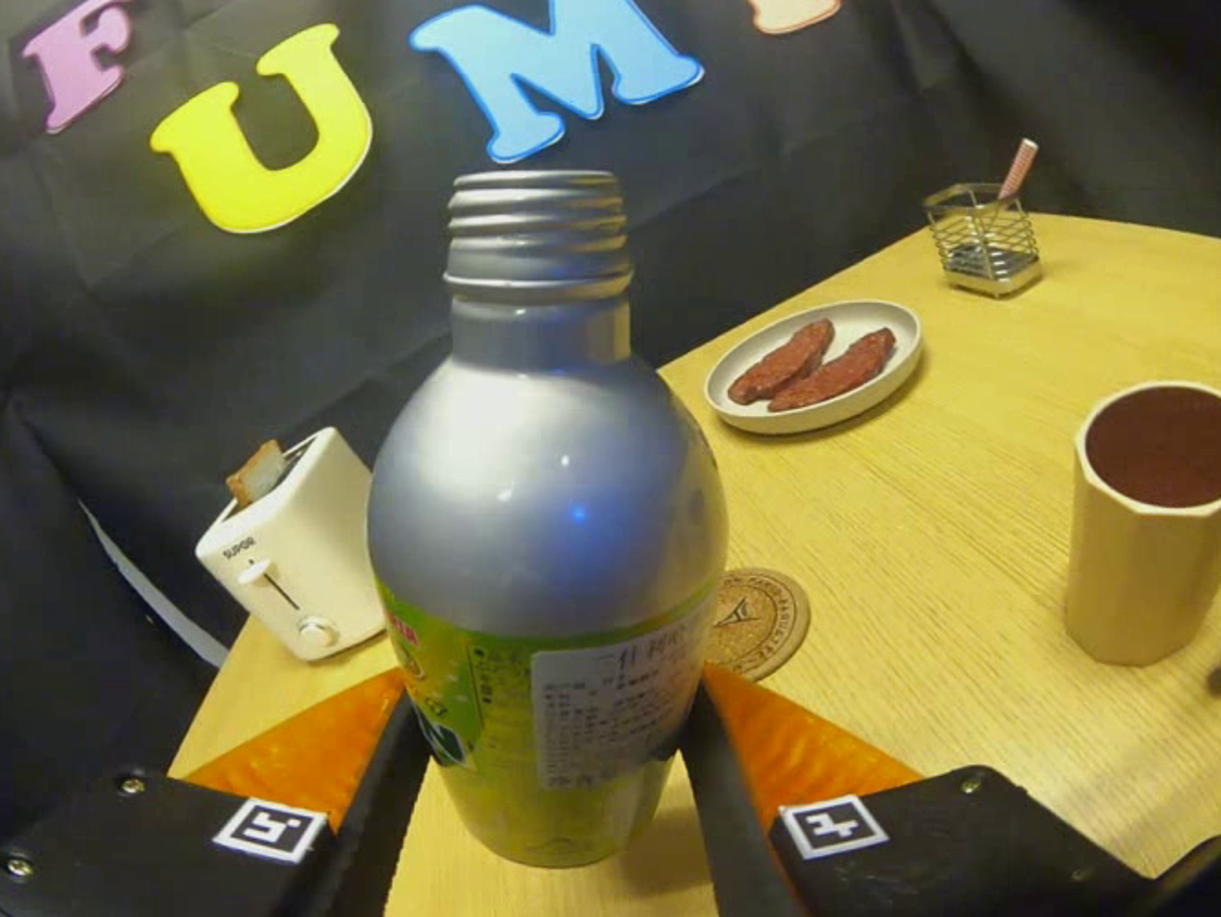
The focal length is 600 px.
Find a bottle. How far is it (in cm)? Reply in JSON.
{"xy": [545, 519], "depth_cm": 7.9}
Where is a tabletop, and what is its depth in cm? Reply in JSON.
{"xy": [963, 558], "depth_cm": 25.2}
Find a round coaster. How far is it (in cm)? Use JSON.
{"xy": [761, 622], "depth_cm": 28.8}
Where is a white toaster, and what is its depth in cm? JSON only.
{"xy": [294, 543], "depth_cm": 40.6}
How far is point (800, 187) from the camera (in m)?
0.751
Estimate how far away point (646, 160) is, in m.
0.712
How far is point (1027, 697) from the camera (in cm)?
16.5
